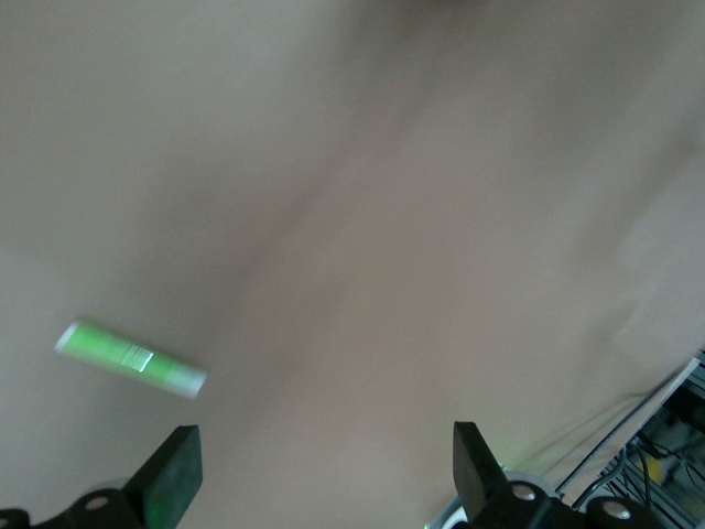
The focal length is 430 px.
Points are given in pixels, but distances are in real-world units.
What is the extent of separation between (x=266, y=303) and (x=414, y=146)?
0.219 metres

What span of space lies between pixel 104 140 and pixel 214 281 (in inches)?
5.97

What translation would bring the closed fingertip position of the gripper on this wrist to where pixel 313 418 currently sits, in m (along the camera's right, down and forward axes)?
(-0.040, 0.114, 0.341)

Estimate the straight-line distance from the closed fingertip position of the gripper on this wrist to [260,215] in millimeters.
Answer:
278

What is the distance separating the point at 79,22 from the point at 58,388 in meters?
0.319

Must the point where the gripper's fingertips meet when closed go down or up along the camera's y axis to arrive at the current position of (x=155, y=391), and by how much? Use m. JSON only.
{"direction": "down", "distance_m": 0.063}

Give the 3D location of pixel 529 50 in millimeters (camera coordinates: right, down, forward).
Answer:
(176, -222, 429)

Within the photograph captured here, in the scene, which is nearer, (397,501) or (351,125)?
(351,125)

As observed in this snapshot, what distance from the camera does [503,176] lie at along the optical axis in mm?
471

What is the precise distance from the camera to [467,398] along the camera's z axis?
0.572m

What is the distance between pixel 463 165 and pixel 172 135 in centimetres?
28.4

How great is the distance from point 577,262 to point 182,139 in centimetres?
48.3

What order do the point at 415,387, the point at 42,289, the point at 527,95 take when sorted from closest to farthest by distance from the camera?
the point at 42,289 → the point at 527,95 → the point at 415,387

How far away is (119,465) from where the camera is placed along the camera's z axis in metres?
0.449

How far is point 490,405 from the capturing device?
0.590 metres

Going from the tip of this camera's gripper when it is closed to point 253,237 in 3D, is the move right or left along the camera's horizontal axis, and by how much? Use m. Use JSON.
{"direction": "left", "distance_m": 0.088}

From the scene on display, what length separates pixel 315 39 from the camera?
368 millimetres

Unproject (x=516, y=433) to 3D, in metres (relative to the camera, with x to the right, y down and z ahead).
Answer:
(0.237, 0.243, 0.628)

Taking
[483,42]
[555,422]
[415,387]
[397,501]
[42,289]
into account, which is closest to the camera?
[42,289]

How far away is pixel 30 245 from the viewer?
1.164ft

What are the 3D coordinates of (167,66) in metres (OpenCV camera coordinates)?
(-0.152, -0.163, 0.341)

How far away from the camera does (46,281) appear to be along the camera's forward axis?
0.368 meters

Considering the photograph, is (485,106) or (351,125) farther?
(485,106)

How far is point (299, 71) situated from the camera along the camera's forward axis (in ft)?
1.221

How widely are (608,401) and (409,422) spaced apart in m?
0.351

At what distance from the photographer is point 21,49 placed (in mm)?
310

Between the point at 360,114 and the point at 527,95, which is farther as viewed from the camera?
the point at 527,95
